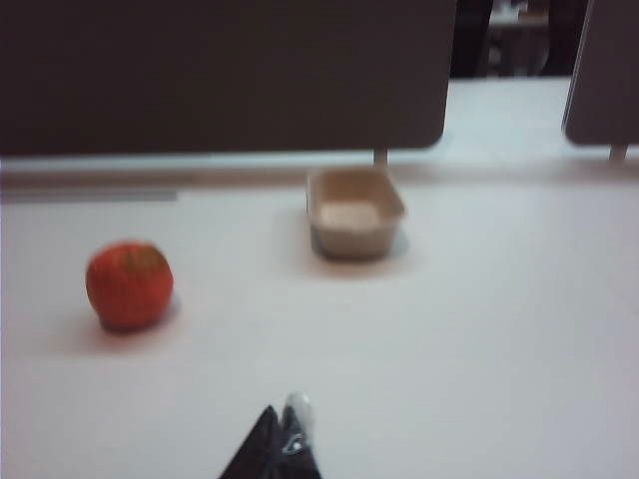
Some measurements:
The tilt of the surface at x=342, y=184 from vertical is 18°.
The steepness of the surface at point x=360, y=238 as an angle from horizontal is 75°.
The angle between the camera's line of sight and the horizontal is 29°.
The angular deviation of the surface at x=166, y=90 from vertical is 4°.
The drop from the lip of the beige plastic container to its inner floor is 5 centimetres.
